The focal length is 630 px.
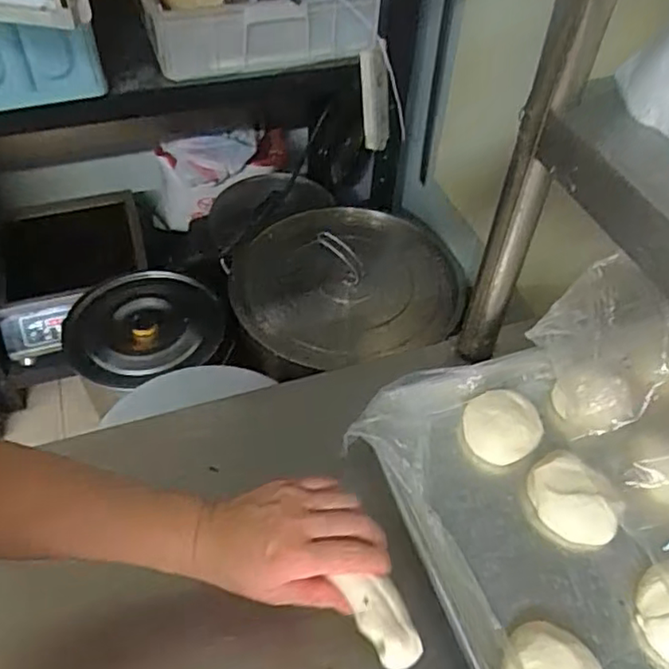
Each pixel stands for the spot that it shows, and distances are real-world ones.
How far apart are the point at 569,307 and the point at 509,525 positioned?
200 millimetres

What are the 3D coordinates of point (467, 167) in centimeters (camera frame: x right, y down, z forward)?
(29.2, -36.5, 138.3)

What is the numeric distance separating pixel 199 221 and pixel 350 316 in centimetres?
73.0

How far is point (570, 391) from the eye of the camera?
563 millimetres

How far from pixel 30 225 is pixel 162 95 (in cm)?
87.2

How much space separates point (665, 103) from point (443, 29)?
79.3cm

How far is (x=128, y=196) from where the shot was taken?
1.83 meters

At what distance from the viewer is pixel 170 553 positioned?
419mm

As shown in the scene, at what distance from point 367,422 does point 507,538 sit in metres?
0.16

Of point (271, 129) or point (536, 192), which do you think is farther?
point (271, 129)

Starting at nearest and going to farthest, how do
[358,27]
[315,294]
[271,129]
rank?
1. [358,27]
2. [315,294]
3. [271,129]

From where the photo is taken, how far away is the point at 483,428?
1.968ft

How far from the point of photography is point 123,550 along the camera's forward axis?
0.41m

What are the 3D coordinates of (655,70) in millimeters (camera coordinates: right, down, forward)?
(220, -181, 434)

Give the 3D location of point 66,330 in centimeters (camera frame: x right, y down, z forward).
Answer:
(-64.0, -1.0, 150.9)

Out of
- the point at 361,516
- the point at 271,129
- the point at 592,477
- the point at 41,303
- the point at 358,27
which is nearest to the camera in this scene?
the point at 361,516

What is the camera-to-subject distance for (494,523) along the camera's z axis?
56.3 cm

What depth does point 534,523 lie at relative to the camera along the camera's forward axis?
0.57 m

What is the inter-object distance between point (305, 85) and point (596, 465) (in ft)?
3.11

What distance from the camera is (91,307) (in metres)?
1.45

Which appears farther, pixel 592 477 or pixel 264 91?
pixel 264 91

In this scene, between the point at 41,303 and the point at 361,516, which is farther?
the point at 41,303

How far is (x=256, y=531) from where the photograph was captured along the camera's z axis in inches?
16.39
